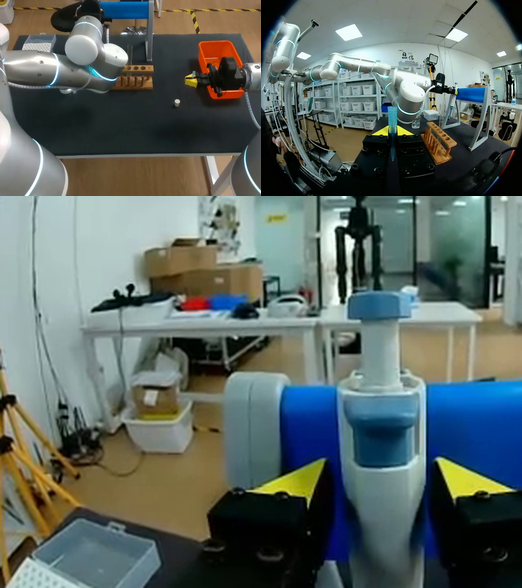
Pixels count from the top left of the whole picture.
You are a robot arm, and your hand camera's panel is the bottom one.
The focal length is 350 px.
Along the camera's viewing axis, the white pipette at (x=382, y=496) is 0.08 m out.
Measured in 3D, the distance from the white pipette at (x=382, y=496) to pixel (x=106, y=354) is 2.80 m.
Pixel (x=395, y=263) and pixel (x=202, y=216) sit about 3.22 m from each other.
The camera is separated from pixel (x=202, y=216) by 3.81 m.
